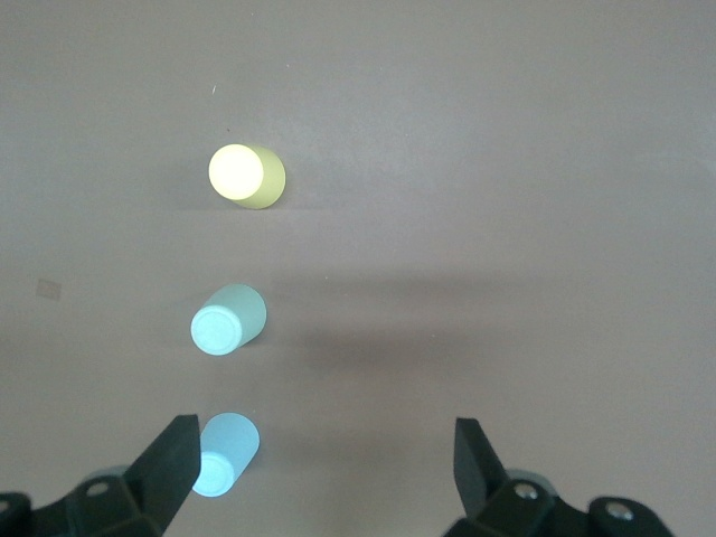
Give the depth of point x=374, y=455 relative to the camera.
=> Approx. 58.1 cm
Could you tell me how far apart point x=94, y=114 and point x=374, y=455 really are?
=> Approx. 55.6 cm
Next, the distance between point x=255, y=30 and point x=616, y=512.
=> Approx. 55.6 cm
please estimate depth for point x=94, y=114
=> Approx. 51.5 cm
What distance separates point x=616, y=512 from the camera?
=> Approx. 9.5 cm
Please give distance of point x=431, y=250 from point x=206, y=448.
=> Approx. 35.6 cm
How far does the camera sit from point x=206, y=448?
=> Approx. 50.0 cm
